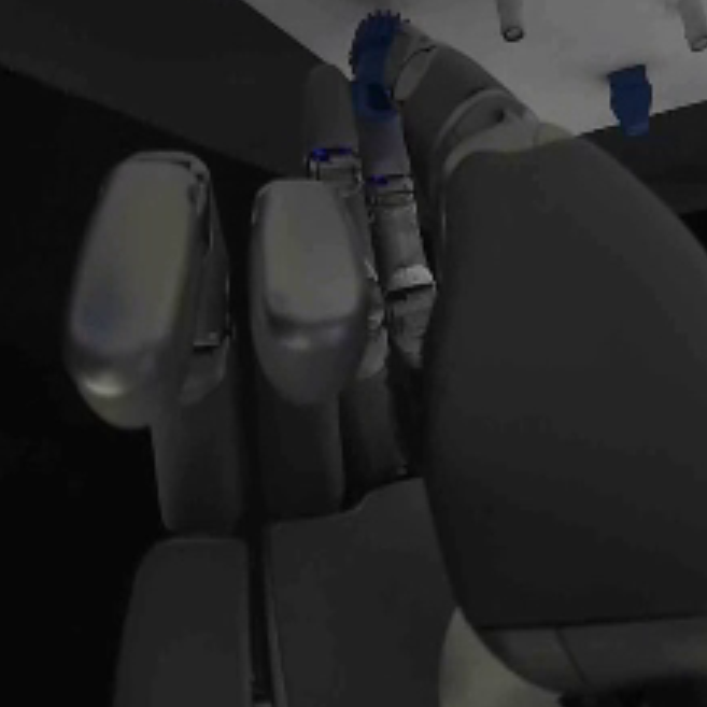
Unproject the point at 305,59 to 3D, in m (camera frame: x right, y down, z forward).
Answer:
(-0.023, -0.088, 0.153)

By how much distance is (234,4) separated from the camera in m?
0.120

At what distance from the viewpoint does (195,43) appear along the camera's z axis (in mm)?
140

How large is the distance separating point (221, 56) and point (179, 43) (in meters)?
0.017

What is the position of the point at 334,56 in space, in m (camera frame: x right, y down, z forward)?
(-0.011, -0.087, 0.147)

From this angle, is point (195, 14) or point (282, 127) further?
point (282, 127)

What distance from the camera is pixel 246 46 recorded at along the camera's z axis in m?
0.144

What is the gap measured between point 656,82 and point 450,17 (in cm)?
12.0

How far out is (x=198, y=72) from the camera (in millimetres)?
159

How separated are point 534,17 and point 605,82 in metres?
0.067

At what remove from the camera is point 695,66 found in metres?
0.138

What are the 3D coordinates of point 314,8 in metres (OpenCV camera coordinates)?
(-0.017, -0.086, 0.121)

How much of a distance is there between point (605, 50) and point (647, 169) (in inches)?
8.03

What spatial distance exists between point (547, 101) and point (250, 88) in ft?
0.467

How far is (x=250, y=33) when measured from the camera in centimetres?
13.6

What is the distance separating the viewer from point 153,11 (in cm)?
12.3

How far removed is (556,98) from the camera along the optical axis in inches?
6.96

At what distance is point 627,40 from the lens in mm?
128
